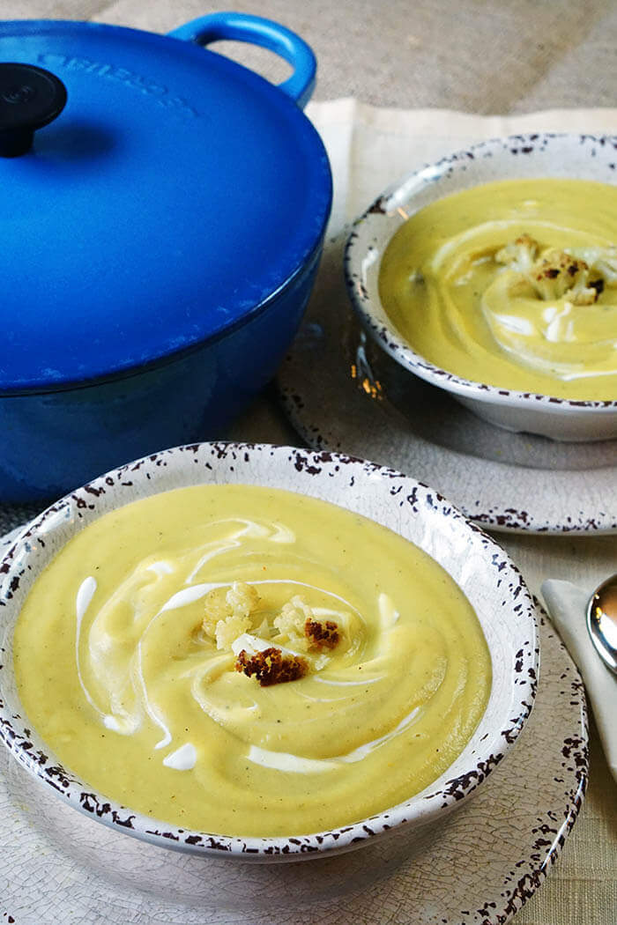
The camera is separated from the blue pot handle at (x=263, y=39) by 87 cm.
